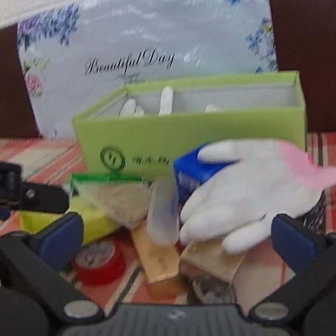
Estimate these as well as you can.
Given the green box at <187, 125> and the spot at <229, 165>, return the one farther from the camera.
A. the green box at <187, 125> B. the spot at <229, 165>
A. the green box at <187, 125>

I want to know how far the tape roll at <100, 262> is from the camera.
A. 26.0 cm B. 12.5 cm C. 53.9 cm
A. 26.0 cm

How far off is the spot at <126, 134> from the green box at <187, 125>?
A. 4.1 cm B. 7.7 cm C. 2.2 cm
B. 7.7 cm

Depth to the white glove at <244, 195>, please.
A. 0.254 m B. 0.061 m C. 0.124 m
A. 0.254 m

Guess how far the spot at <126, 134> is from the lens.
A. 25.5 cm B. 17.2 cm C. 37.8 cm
C. 37.8 cm

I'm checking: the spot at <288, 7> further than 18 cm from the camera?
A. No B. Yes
B. Yes

